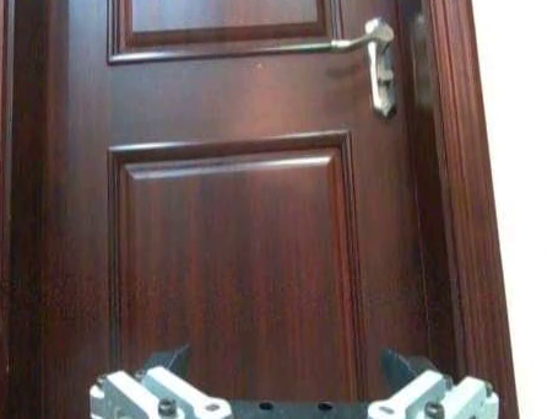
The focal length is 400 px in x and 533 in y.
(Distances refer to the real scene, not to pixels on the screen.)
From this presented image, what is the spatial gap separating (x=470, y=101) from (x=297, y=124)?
0.30 meters

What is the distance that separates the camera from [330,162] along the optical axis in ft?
2.50

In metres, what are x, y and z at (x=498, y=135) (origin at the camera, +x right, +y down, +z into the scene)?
(0.372, -0.093, 0.683)

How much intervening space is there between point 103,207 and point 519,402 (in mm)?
743

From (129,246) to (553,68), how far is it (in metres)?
0.79

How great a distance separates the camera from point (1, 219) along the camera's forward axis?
0.60m

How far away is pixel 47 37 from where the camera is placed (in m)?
0.75

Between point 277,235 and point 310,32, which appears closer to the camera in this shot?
point 277,235

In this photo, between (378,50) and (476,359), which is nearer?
(476,359)

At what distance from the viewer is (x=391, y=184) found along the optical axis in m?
0.76

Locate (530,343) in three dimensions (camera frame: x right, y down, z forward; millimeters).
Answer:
(402, 161, 638)

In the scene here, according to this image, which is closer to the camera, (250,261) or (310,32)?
(250,261)

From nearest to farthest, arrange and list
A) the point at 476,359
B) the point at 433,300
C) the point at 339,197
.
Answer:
1. the point at 476,359
2. the point at 433,300
3. the point at 339,197

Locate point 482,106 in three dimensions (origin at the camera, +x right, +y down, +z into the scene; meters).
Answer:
(0.332, -0.126, 0.658)

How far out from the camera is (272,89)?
30.38 inches

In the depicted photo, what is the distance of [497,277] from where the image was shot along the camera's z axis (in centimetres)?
62.0

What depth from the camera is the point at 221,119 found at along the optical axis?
2.482 ft

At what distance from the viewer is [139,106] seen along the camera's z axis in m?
0.75

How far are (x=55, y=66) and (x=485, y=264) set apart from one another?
80.3 cm

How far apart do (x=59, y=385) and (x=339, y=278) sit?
516 millimetres

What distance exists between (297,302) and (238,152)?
9.32 inches

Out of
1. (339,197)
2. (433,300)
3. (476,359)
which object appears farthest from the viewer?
(339,197)

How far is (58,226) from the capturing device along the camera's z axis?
706mm
